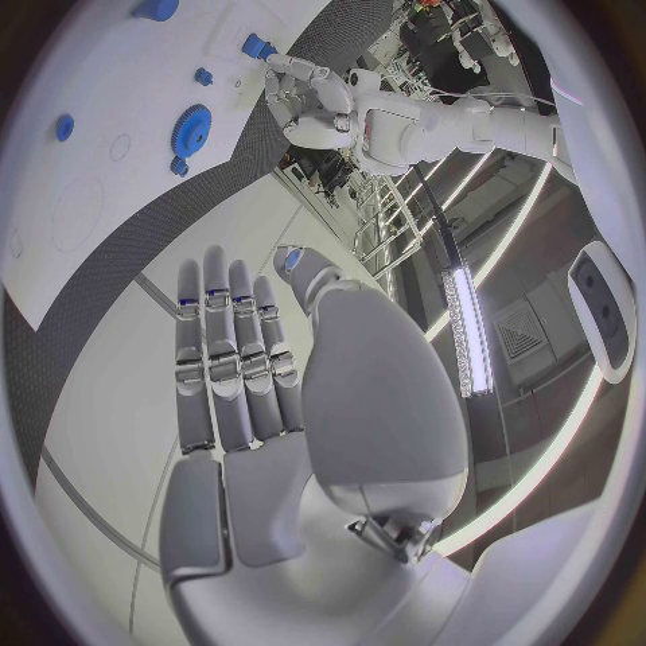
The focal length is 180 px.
**Depth to the surface at (320, 238), please. (in m) Leave out the unit.**
1.341

**Does the camera see the surface at (463, 388) at a greater distance than the surface at (162, 377)? (yes/no)**
no

**Has the surface at (222, 131) got more than 0.45 m of space between it and the camera? (yes/no)**
no

**Of the surface at (327, 237) and the surface at (240, 244), which lies nearer to the camera?**
surface at (240, 244)

**What's the distance from my viewpoint to the surface at (280, 139) in m? Leave out the unit.**
0.449

